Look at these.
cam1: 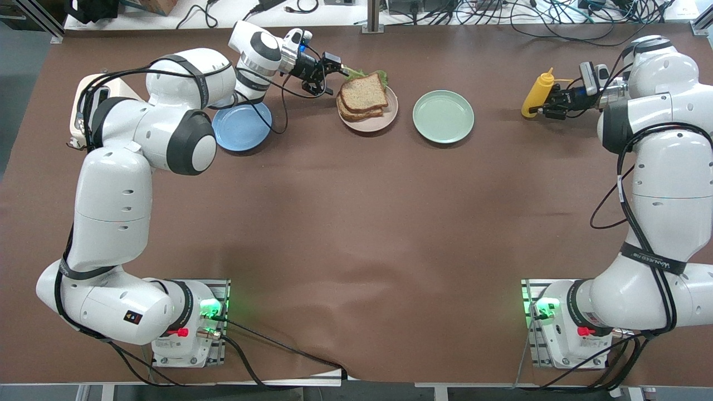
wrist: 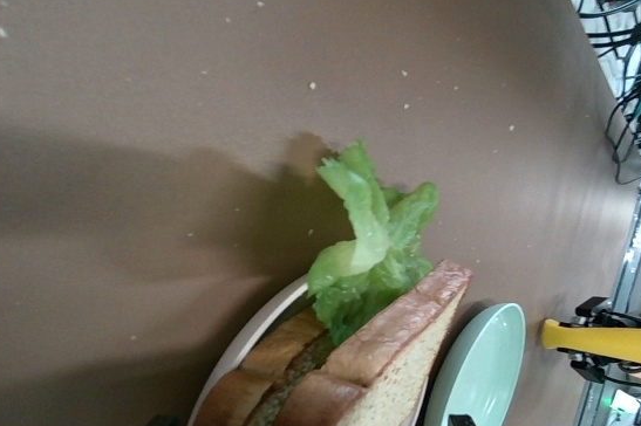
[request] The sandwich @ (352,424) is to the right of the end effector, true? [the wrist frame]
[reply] yes
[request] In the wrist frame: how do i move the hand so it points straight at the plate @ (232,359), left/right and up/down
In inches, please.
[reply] left 1.4, up 0.7
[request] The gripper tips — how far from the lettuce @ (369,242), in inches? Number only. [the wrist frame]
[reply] 3.3
